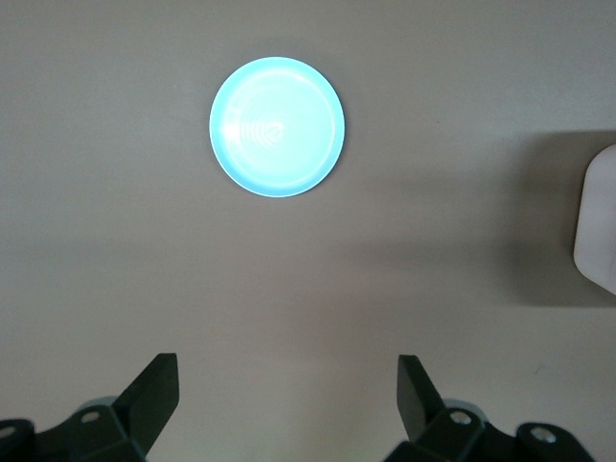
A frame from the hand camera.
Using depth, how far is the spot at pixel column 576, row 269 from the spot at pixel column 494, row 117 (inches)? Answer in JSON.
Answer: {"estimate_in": 10.2}
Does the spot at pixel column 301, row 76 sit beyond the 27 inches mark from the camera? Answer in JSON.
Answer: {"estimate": false}
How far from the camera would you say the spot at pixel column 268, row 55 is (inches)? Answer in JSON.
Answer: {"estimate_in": 19.9}
